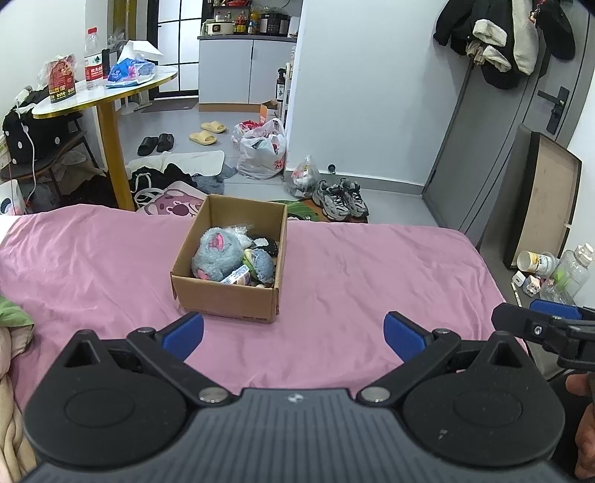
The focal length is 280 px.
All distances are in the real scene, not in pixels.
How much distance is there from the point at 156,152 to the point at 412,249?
5.792 ft

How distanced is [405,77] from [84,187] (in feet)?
5.672

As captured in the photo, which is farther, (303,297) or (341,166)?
(341,166)

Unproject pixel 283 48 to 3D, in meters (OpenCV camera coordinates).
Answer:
(-0.093, -1.720, 1.927)

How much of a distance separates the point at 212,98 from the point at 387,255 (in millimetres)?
2385

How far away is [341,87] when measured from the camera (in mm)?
1203

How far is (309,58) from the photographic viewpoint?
1.093 metres

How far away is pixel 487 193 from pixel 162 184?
1.595 metres

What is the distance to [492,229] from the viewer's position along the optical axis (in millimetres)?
640

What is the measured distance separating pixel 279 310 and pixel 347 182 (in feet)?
3.596

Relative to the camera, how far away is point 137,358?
0.251ft

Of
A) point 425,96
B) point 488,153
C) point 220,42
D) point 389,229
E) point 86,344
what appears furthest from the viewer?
point 220,42

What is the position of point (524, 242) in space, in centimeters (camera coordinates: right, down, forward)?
(67.1, -1.5, 59.6)

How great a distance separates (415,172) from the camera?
1563mm

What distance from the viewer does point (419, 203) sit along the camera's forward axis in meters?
1.596

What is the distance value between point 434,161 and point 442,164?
0.073m

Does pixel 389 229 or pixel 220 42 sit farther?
pixel 220 42

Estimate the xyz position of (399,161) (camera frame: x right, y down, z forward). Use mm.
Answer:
(628, -519, 1508)

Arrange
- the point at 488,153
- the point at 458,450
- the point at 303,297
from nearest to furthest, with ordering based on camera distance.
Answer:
the point at 458,450 → the point at 303,297 → the point at 488,153

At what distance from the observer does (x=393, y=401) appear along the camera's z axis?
57 mm

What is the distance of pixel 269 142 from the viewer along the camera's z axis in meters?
1.374

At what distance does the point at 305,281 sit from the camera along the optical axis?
1.635 feet

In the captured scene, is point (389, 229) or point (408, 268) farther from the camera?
point (389, 229)
